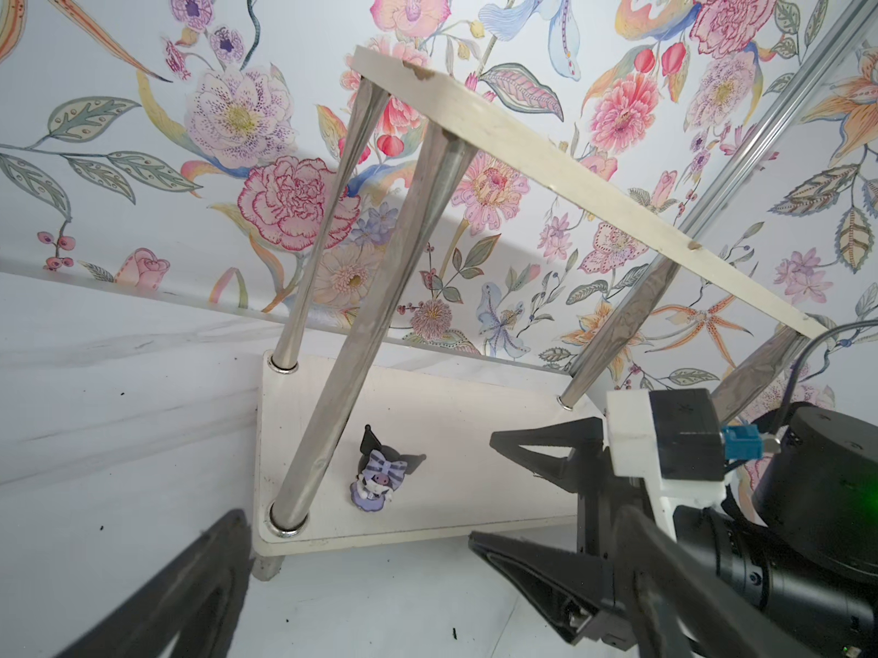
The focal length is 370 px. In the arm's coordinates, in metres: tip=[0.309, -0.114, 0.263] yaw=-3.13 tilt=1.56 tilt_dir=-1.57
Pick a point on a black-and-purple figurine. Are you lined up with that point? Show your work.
Black-and-purple figurine: pixel (385, 467)
Going straight down, the gripper lands: below the picture
Offset right in the picture: about 0.032 m
Offset up in the picture: about 0.147 m
Picture right, in the arm's axes = (cos(yaw), sin(yaw)) = (cos(-3.13), sin(-3.13)) = (-1.000, -0.012)
Picture up, in the arm's axes = (-sin(yaw), cos(yaw)) = (0.012, -1.000)
Move = offset right * picture right + offset up * picture up = 0.032 * (-1.000, -0.012) + 0.147 * (0.012, -1.000) = (-0.030, -0.147) m
Target = tip + move = (0.309, -0.114) + (-0.030, -0.147) = (0.279, -0.261) m
Length of the move = sqrt((-0.030)^2 + (-0.147)^2) = 0.150 m
Lined up (within 0.02 m)? 0.150 >= 0.02, so no
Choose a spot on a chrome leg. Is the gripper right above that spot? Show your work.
Chrome leg: pixel (447, 154)
Going straight down, the gripper lands: below the picture
Offset right in the picture: about -0.026 m
Offset up in the picture: about 0.107 m
Picture right, in the arm's axes = (cos(yaw), sin(yaw)) = (cos(-3.13), sin(-3.13)) = (-1.000, -0.012)
Picture up, in the arm's axes = (-sin(yaw), cos(yaw)) = (0.012, -1.000)
Move = offset right * picture right + offset up * picture up = -0.026 * (-1.000, -0.012) + 0.107 * (0.012, -1.000) = (0.027, -0.107) m
Target = tip + move = (0.309, -0.114) + (0.027, -0.107) = (0.336, -0.221) m
Length of the move = sqrt(0.027^2 + (-0.107)^2) = 0.110 m
Lined up (within 0.02 m)? 0.110 >= 0.02, so no
